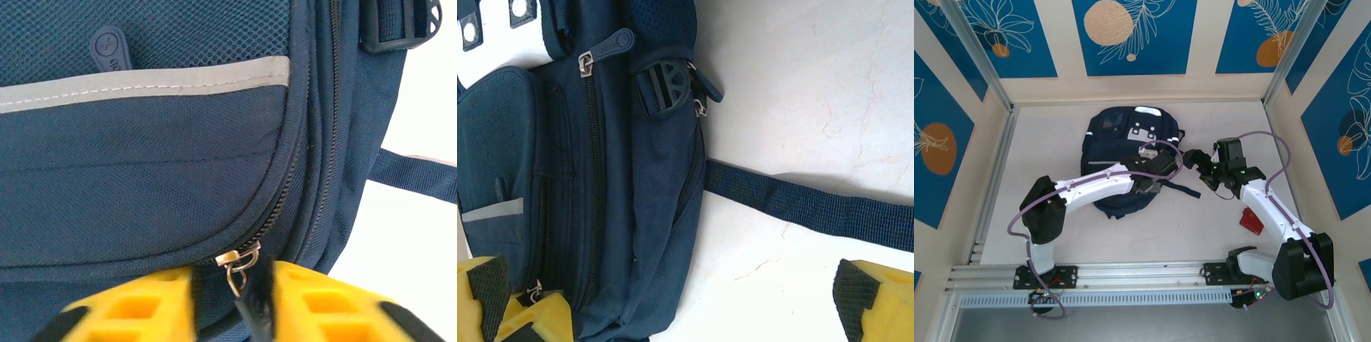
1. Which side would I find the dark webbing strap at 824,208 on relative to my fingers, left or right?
right
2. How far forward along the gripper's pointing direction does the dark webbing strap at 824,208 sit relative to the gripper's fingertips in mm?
approx. 91 millimetres
